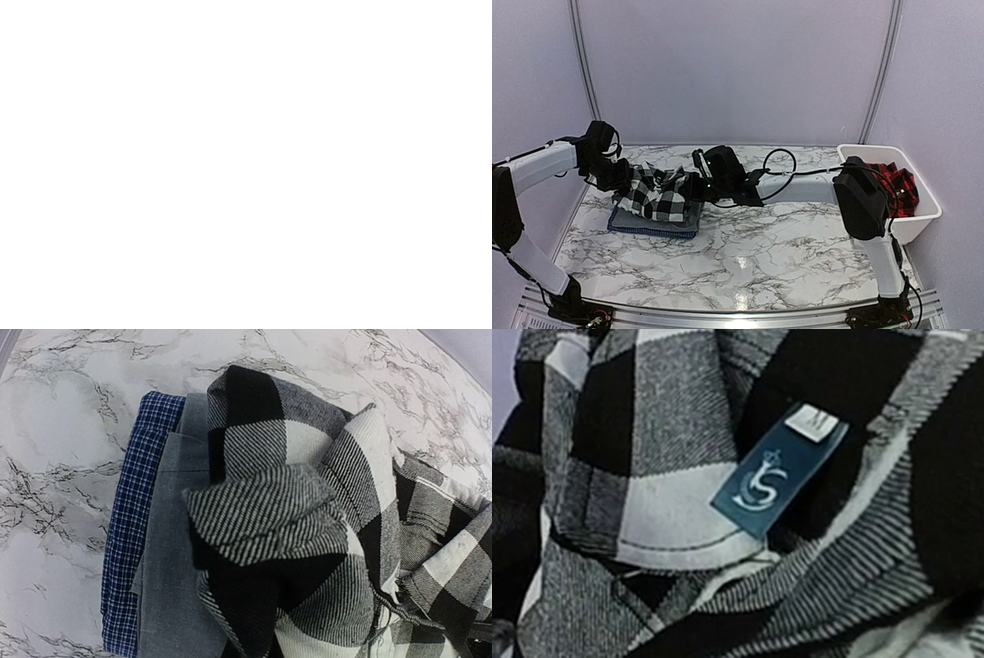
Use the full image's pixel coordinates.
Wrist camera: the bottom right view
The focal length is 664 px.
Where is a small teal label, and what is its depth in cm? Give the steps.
Position in the image: (775, 472)
Opposite edges: (734, 524), (821, 411)
Span in pixels = √((821 - 734)² + (524 - 411)²) = 143 px
Actual span ≈ 3.4 cm
Distance = focal length · actual span / span in pixels = 664 · 3.4 / 143 = 15.8 cm
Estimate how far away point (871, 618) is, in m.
0.088
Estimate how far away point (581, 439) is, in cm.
17.3
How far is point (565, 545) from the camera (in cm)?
16.8
